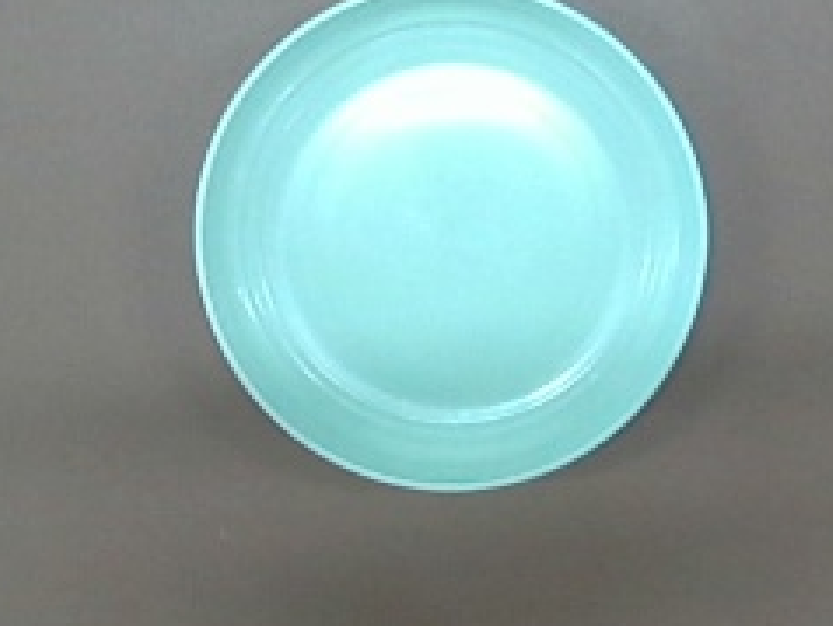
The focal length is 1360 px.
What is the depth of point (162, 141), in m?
0.542
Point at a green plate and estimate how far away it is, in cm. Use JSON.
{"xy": [456, 239], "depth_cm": 54.1}
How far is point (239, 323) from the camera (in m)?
0.534
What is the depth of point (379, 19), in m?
0.516
